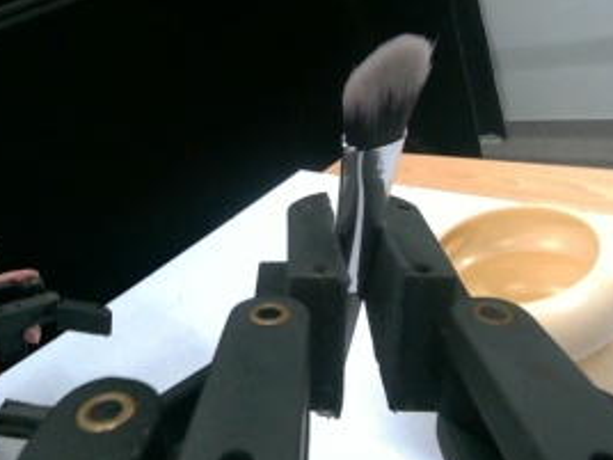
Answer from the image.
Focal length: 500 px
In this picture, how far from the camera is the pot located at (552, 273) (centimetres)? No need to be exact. 26 centimetres
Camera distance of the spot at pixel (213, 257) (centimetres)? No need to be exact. 57 centimetres
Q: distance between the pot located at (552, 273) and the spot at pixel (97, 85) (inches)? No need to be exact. 41 inches
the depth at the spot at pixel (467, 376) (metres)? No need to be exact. 0.07 metres
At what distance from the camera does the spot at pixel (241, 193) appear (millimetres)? 1333 millimetres
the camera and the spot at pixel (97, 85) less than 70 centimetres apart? no
